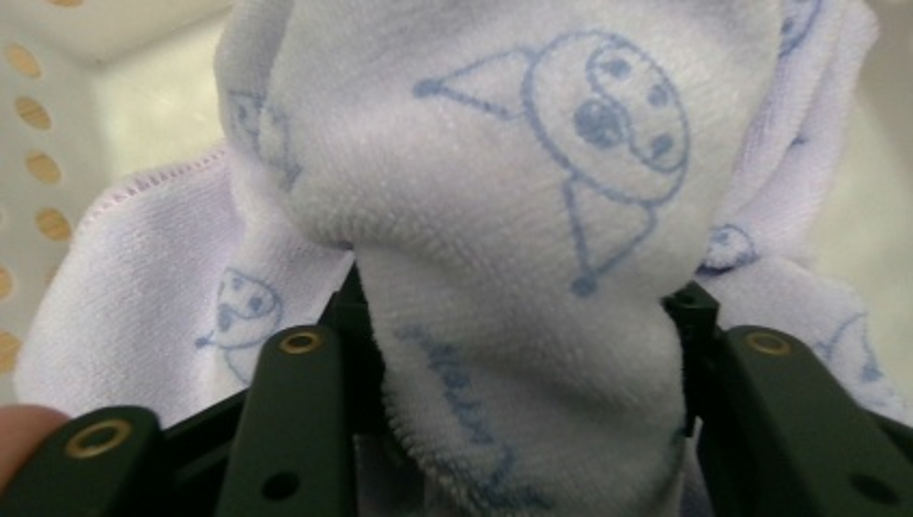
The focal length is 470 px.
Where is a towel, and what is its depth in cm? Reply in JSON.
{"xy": [489, 145], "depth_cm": 6.1}
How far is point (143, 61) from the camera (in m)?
0.14
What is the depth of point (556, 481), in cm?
6.7
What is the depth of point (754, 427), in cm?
5.9
